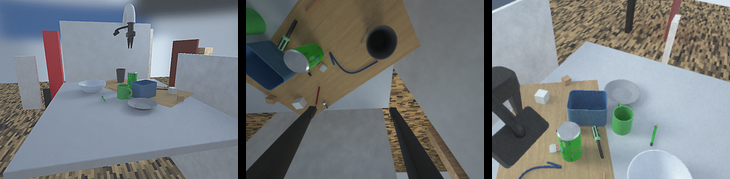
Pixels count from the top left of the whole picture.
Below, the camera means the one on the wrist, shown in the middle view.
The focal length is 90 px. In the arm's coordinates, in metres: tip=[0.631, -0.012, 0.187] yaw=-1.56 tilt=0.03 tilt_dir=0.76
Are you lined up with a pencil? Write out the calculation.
Pencil: pixel (317, 95)
Where the gripper would land: (360, 57)
Offset right in the picture ≈ -0.203 m
Offset up in the picture ≈ -0.188 m
Picture right, in the arm's axes = (cos(yaw), sin(yaw)) = (cos(-1.56), sin(-1.56)) = (0.011, -1.000)
Picture up, in the arm's axes = (-sin(yaw), cos(yaw)) = (1.000, 0.011)
Move = offset right × picture right + offset up × picture up = -0.203 × (0.011, -1.000) + (-0.188) × (1.000, 0.011) = (-0.190, 0.201) m
Goal = tip + move = (0.631, -0.012) + (-0.190, 0.201) = (0.441, 0.189) m
Length of the move = √((-0.190)² + 0.201²) = 0.277 m
Lined up (within 0.02 m)? 0.277 ≥ 0.02, so no
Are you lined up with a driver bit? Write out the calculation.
Driver bit: pixel (311, 5)
Where the gripper would land: (360, 57)
Offset right in the picture ≈ -0.147 m
Offset up in the picture ≈ 0.144 m
Picture right, in the arm's axes = (cos(yaw), sin(yaw)) = (cos(-1.56), sin(-1.56)) = (0.011, -1.000)
Picture up, in the arm's axes = (-sin(yaw), cos(yaw)) = (1.000, 0.011)
Move = offset right × picture right + offset up × picture up = -0.147 × (0.011, -1.000) + 0.144 × (1.000, 0.011) = (0.142, 0.149) m
Goal = tip + move = (0.631, -0.012) + (0.142, 0.149) = (0.773, 0.137) m
Length of the move = √(0.142² + 0.149²) = 0.206 m
Lined up (within 0.02 m)? 0.206 ≥ 0.02, so no
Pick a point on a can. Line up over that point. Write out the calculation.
Can: pixel (303, 57)
Where the gripper would land: (360, 57)
Offset right in the picture ≈ -0.147 m
Offset up in the picture ≈ 0.024 m
Picture right, in the arm's axes = (cos(yaw), sin(yaw)) = (cos(-1.56), sin(-1.56)) = (0.011, -1.000)
Picture up, in the arm's axes = (-sin(yaw), cos(yaw)) = (1.000, 0.011)
Move = offset right × picture right + offset up × picture up = -0.147 × (0.011, -1.000) + 0.024 × (1.000, 0.011) = (0.022, 0.147) m
Goal = tip + move = (0.631, -0.012) + (0.022, 0.147) = (0.653, 0.135) m
Length of the move = √(0.022² + 0.147²) = 0.149 m
Already lined up (within 0.02 m)? 0.149 ≥ 0.02, so no
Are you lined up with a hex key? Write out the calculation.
Hex key: pixel (367, 29)
Where the gripper would land: (360, 57)
Offset right in the picture ≈ 0.021 m
Offset up in the picture ≈ 0.091 m
Picture right, in the arm's axes = (cos(yaw), sin(yaw)) = (cos(-1.56), sin(-1.56)) = (0.011, -1.000)
Picture up, in the arm's axes = (-sin(yaw), cos(yaw)) = (1.000, 0.011)
Move = offset right × picture right + offset up × picture up = 0.021 × (0.011, -1.000) + 0.091 × (1.000, 0.011) = (0.091, -0.020) m
Goal = tip + move = (0.631, -0.012) + (0.091, -0.020) = (0.722, -0.032) m
Length of the move = √(0.091² + (-0.020)²) = 0.093 m
Lined up (within 0.02 m)? 0.093 ≥ 0.02, so no
